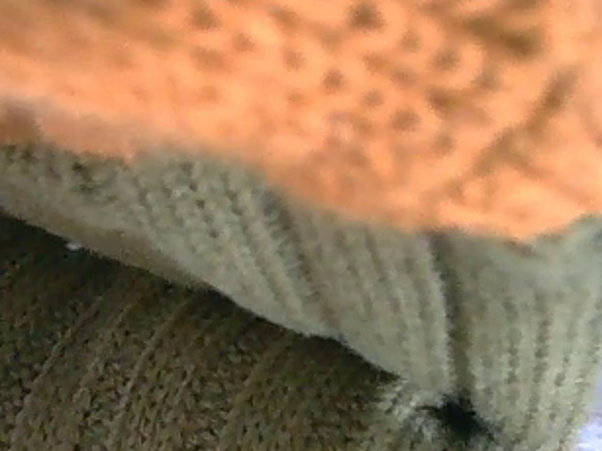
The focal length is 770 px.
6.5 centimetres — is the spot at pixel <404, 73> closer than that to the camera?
Yes

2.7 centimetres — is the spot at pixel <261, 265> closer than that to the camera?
No

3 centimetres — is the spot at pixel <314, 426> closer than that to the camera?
No

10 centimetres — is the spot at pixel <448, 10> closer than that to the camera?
Yes

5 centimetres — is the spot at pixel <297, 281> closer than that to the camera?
No

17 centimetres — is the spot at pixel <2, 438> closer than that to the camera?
Yes

